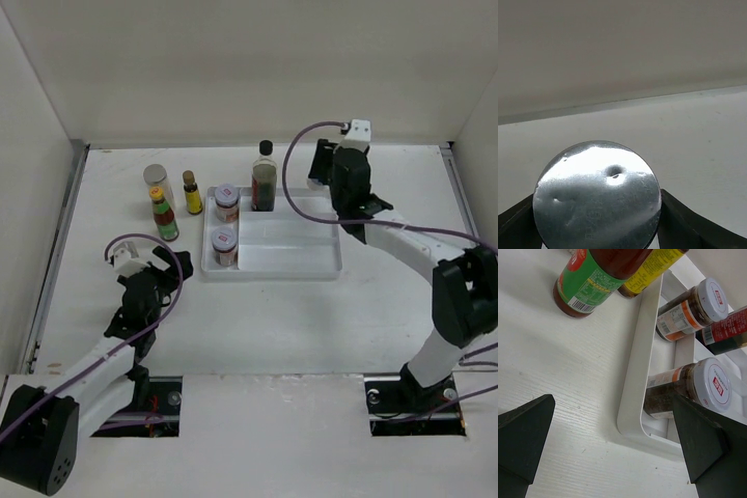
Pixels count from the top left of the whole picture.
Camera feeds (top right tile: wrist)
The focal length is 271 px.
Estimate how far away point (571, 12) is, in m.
0.342
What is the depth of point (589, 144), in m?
0.121
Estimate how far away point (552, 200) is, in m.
0.115
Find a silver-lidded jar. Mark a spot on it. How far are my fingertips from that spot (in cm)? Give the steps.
Where the fingertips would meet: at (600, 196), depth ≈ 14.9 cm
Silver-lidded jar: at (595, 179), depth ≈ 11.5 cm
Forward = object depth - fingertip depth = 11.5 - 14.9 = -3.4 cm
Right of the fingertips ≈ -0.1 cm
Down from the fingertips ≈ -1.1 cm
Total distance = sqrt(forward^2 + right^2 + down^2) = sqrt((-3.4)^2 + (-0.1)^2 + (-1.1)^2) = 3.6 cm
